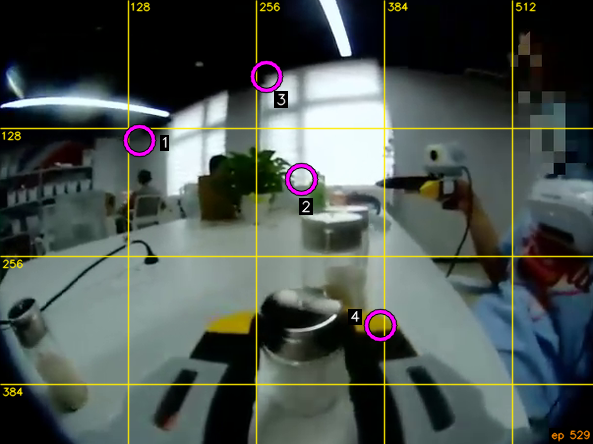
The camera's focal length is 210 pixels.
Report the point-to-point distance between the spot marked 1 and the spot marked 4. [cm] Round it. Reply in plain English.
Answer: My estimate is 595 cm.
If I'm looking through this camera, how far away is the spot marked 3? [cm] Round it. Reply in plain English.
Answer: It's 250 cm away.
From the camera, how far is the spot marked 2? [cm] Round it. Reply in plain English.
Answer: The spot marked 2 sits about 262 cm away.
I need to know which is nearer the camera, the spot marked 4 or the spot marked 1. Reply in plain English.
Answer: The spot marked 4, I think.
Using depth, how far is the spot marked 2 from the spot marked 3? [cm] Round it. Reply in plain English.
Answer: Best guess: 172 cm.
